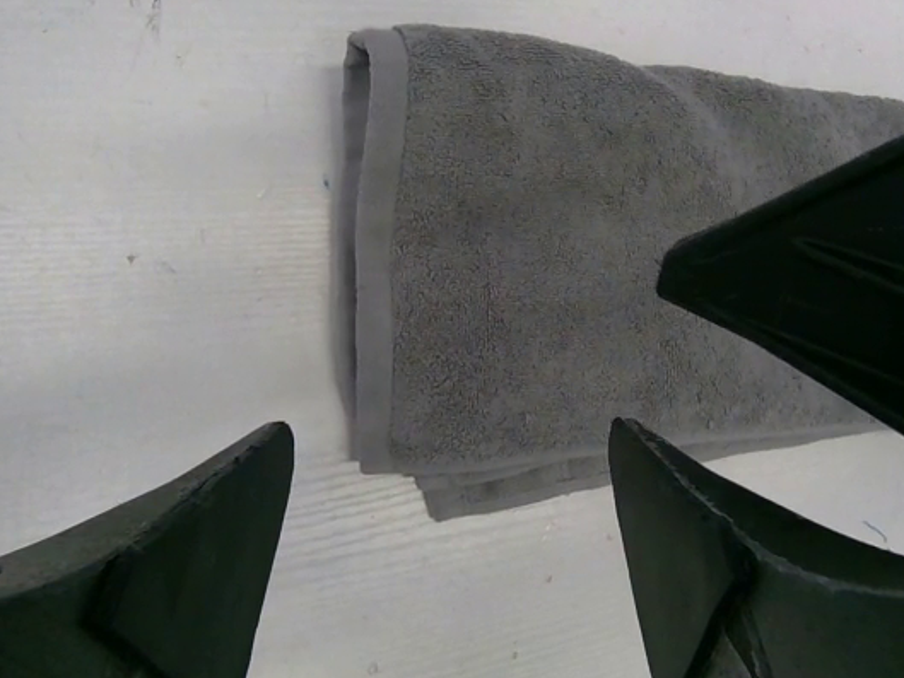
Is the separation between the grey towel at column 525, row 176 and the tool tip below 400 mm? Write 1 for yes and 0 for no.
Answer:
1
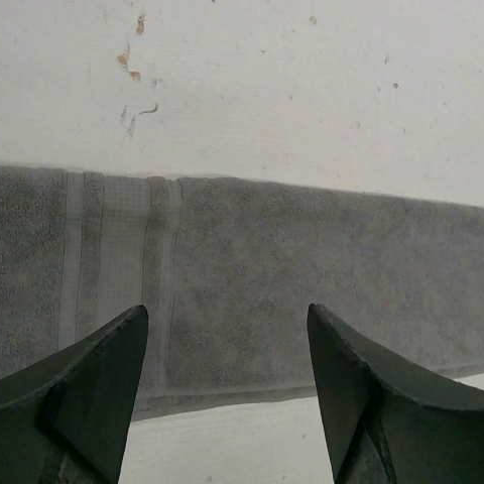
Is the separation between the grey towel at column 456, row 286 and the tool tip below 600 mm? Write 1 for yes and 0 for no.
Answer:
1
